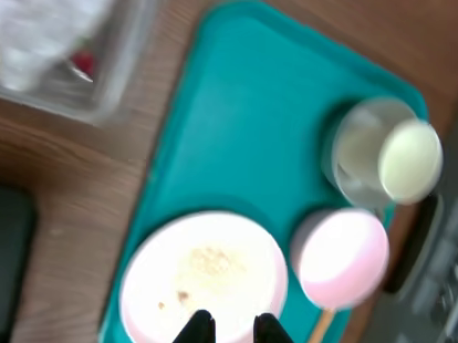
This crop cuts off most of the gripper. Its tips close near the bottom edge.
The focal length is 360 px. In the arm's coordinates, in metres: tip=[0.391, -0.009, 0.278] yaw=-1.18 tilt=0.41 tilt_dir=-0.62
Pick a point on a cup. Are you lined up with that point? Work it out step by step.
Cup: at (383, 153)
Spot straight below the gripper: (133, 169)
Offset right in the picture: about 0.218 m
Offset up in the picture: about 0.019 m
Picture right, in the arm's axes = (cos(yaw), sin(yaw)) = (cos(-1.18), sin(-1.18)) = (0.381, -0.925)
Picture up, in the arm's axes = (-sin(yaw), cos(yaw)) = (0.925, 0.381)
Move = offset right * picture right + offset up * picture up = 0.218 * (0.381, -0.925) + 0.019 * (0.925, 0.381) = (0.101, -0.194) m
Goal = tip + move = (0.391, -0.009) + (0.101, -0.194) = (0.492, -0.203) m
Distance to move = sqrt(0.101^2 + (-0.194)^2) = 0.219 m
Lined up (within 0.02 m)? 0.219 >= 0.02, so no
